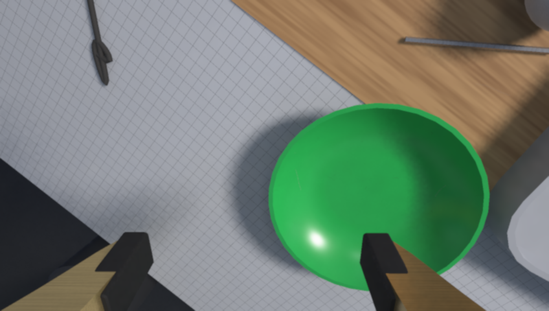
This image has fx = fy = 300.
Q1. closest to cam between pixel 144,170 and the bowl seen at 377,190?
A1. the bowl seen at 377,190

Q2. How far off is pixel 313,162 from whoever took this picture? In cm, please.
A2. roughly 22.1 centimetres

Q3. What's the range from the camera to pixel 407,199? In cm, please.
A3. roughly 22.1 centimetres

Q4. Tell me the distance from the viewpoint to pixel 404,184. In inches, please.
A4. roughly 8.6 inches

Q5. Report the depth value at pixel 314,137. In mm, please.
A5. roughly 202 millimetres

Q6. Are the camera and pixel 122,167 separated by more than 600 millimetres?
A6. no

